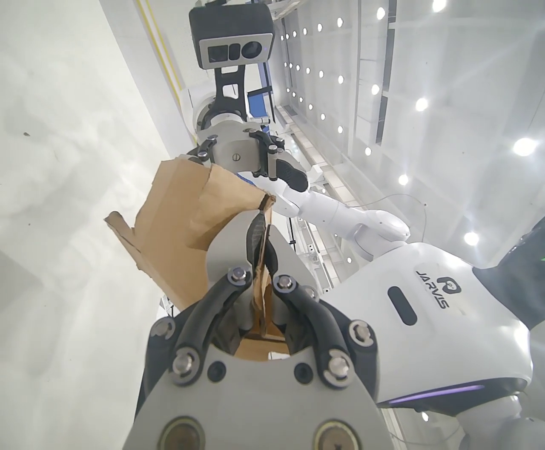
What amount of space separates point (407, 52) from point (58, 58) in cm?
513.3

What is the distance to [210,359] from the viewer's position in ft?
0.203

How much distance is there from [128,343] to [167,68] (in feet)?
9.962

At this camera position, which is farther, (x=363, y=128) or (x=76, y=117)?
(x=363, y=128)

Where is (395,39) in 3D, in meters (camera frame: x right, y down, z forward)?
(2.488, -3.467, 3.418)

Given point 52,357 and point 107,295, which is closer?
point 52,357

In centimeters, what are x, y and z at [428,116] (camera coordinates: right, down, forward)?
(297.6, -199.0, 340.5)

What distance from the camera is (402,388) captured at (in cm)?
29.9

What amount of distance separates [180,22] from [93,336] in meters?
3.053

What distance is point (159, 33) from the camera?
2089 mm

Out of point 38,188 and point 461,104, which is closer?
point 38,188

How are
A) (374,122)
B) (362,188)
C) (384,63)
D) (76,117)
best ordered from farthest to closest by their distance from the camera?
(362,188) → (374,122) → (384,63) → (76,117)

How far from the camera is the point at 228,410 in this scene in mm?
50

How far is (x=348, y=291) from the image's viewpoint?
42.8 cm

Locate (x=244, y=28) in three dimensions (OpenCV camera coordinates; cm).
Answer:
(-1.2, -15.9, 15.3)

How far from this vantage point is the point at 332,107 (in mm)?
5796

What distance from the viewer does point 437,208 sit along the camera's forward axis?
3770 millimetres

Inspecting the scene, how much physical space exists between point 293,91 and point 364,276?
26.602 feet

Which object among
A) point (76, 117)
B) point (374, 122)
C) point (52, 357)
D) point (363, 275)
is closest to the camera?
point (52, 357)

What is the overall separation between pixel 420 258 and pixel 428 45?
15.318ft

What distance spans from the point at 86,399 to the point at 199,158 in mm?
304

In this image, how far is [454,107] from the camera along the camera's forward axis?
296.4 cm

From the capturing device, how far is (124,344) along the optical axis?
0.979ft
